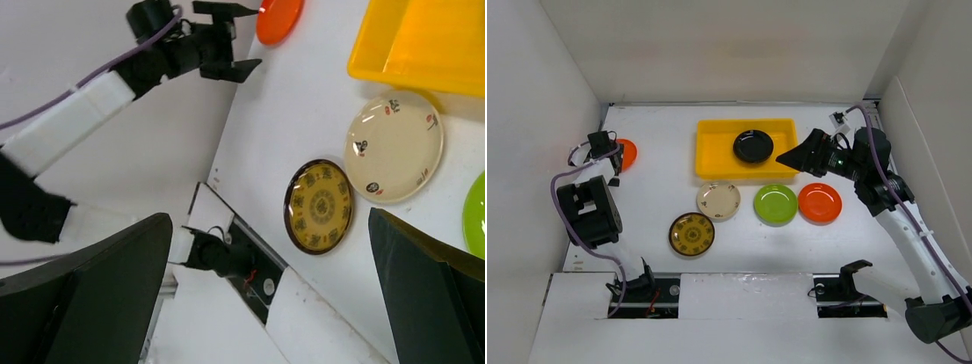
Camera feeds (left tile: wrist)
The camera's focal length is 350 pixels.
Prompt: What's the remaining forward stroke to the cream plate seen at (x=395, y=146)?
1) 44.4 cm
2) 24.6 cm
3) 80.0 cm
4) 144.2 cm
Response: 2

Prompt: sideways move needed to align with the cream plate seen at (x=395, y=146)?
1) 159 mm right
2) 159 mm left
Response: 1

